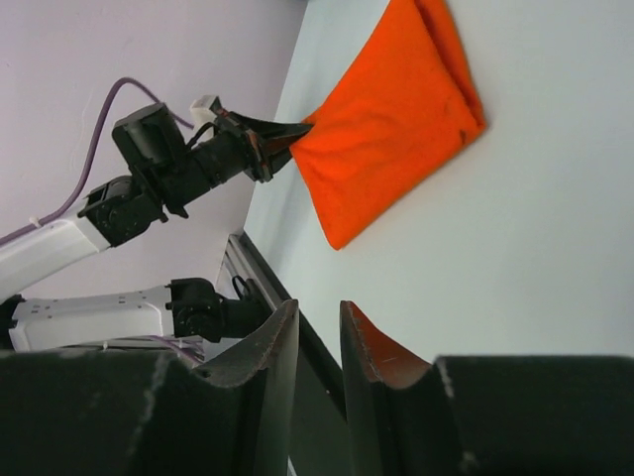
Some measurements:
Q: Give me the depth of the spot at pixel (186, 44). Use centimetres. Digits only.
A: 72.9
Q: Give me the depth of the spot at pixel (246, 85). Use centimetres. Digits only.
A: 79.8
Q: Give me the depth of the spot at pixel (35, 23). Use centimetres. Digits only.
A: 63.2
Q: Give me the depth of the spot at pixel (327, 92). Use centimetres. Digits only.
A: 52.3
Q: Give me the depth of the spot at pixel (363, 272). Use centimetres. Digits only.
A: 40.1
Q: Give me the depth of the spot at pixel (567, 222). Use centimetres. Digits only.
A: 22.5
